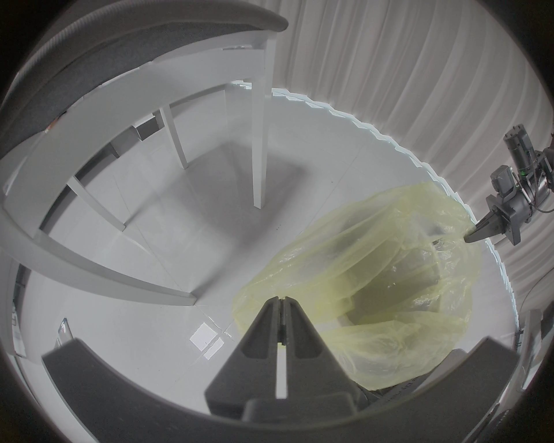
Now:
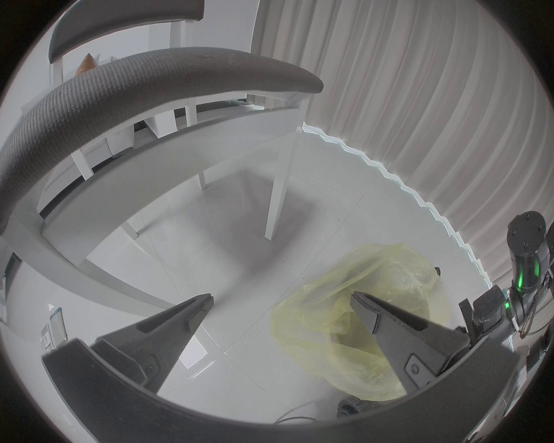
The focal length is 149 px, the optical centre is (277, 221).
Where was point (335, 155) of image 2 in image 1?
[322, 119]
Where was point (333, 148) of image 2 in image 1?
[321, 113]
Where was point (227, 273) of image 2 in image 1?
[218, 249]
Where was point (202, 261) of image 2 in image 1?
[191, 240]
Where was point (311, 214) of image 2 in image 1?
[302, 179]
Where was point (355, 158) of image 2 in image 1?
[344, 121]
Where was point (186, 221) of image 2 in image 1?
[172, 203]
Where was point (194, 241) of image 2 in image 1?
[181, 221]
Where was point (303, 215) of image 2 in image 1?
[293, 180]
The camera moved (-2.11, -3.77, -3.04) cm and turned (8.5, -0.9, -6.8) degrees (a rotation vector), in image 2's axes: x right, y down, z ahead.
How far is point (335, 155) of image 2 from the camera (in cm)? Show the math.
Same point in image 1: (322, 119)
Lens distortion: too large to triangulate
Depth ≈ 103.1 cm
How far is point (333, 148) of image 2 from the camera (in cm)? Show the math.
Same point in image 1: (321, 113)
Lens distortion: too large to triangulate
Depth ≈ 111.5 cm
